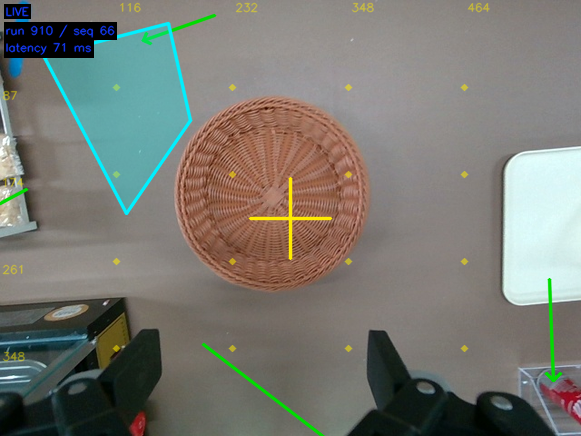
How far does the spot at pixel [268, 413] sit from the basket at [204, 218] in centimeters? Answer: 38.6
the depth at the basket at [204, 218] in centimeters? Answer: 57.0
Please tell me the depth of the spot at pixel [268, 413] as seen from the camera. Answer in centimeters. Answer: 65.6
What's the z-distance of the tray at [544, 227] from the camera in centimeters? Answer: 59.6
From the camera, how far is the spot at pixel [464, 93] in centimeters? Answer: 56.1
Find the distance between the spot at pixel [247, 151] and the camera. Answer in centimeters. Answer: 56.2
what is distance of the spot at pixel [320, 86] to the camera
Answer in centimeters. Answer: 55.7
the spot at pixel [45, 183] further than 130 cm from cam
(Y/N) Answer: N.
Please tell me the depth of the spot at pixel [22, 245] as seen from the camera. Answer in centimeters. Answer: 59.8
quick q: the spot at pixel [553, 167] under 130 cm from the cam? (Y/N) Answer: Y.
